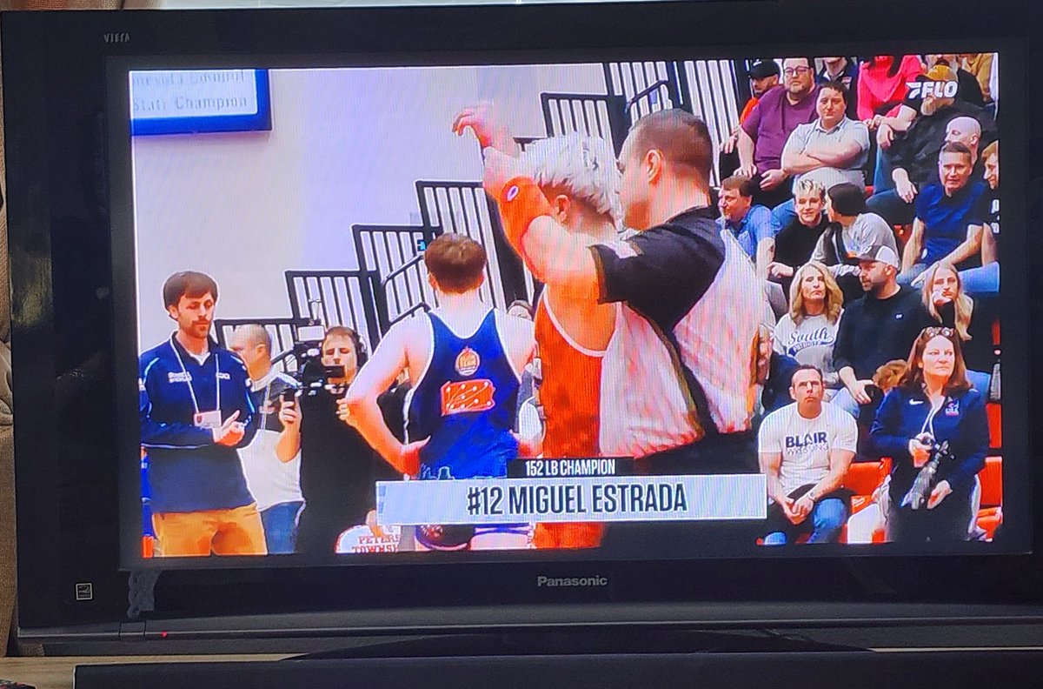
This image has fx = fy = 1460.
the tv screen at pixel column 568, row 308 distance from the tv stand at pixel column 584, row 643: 0.4 meters
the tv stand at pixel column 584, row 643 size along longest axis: 0.6 meters
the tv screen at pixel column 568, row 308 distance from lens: 1.5 meters
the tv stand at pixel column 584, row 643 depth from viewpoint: 1.6 meters
